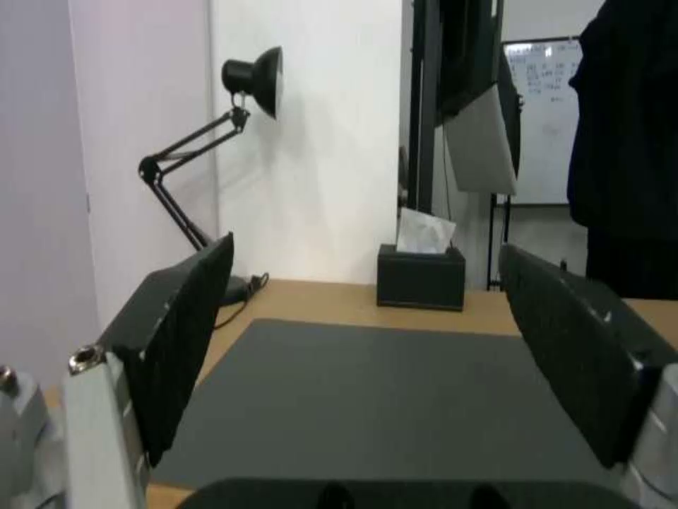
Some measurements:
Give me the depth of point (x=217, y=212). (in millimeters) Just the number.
1022
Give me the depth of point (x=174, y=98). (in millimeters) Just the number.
974
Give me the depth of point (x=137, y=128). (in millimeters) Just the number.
1003
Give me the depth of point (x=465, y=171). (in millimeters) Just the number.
2173
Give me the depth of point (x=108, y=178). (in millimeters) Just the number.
1038
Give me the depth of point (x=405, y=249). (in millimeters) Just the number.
849
